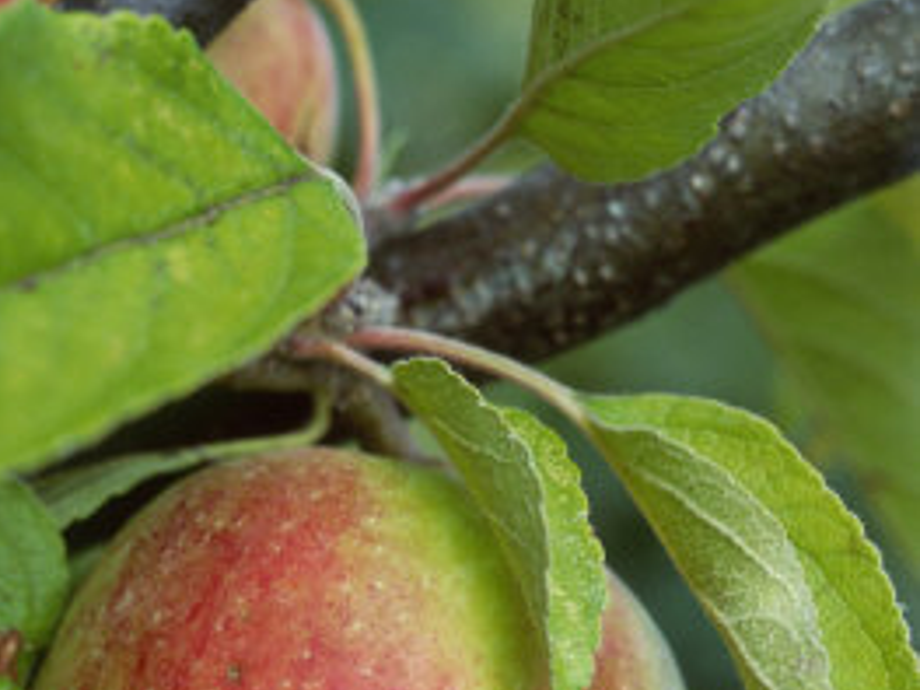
- Checking: how far is the green leaf located at (522,516) from my camera right now?
A. 0.184 meters B. 0.274 meters C. 0.409 meters D. 0.124 meters
- B
